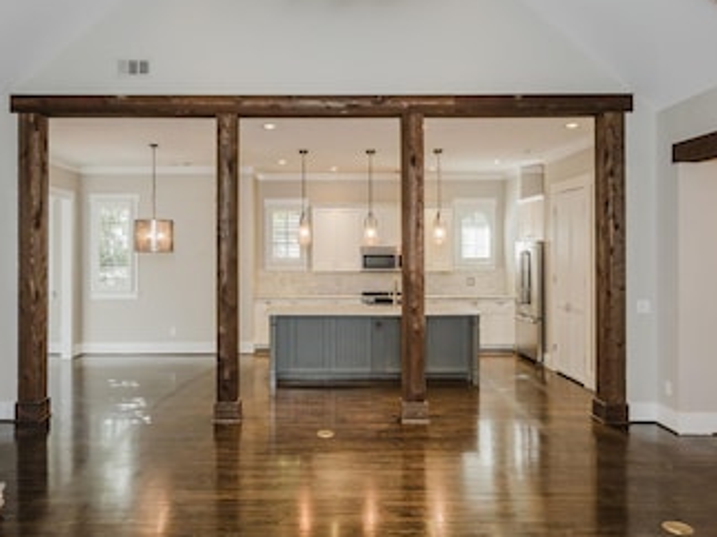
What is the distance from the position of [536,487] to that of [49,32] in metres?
5.08

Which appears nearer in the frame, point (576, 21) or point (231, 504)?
point (231, 504)

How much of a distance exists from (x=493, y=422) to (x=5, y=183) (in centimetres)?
490

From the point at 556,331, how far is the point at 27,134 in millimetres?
6417

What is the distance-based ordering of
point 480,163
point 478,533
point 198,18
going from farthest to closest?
point 480,163, point 198,18, point 478,533

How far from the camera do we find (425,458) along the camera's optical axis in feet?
15.4

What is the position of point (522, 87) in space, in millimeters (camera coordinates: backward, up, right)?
(-5512, 1601, 1421)

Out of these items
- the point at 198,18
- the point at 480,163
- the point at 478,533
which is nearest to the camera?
the point at 478,533

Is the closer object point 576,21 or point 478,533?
point 478,533

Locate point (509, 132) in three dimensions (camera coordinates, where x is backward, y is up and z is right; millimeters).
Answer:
(-7055, 1549, 1668)

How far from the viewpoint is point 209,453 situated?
15.3 feet

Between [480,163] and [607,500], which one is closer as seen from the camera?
[607,500]

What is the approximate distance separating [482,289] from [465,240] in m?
0.82

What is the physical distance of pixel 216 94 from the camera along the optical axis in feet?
17.4

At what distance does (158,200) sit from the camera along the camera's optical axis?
8971 millimetres

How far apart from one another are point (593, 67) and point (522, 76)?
632 mm

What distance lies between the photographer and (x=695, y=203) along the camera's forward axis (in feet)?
18.0

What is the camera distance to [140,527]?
3.40 meters

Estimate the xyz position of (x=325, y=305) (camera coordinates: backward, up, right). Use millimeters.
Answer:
(-7544, -440, -437)

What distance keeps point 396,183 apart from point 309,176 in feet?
4.51

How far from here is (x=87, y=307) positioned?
8.89 metres

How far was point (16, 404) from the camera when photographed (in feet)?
17.2

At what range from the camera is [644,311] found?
5784mm
